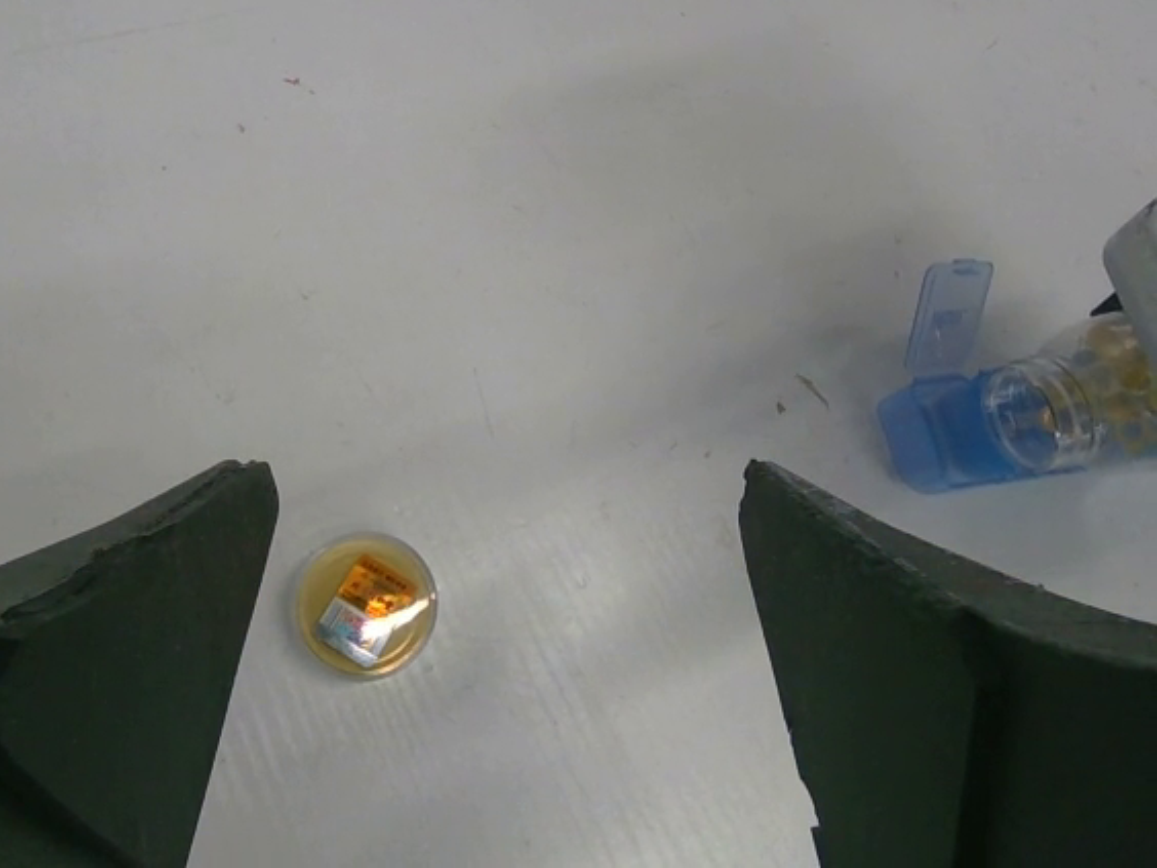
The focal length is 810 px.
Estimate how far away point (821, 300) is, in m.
0.305
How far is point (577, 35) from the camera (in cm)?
32.6
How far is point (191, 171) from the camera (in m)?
0.264
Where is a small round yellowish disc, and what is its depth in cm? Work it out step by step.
Location: (366, 592)
Edges: (315, 554), (416, 654)
Span in pixels = sqrt((416 - 315)^2 + (654 - 554)^2) = 142 px
Physical span: about 3.8 cm
Distance = focal length * physical span / span in pixels = 810 * 3.8 / 142 = 21.7 cm
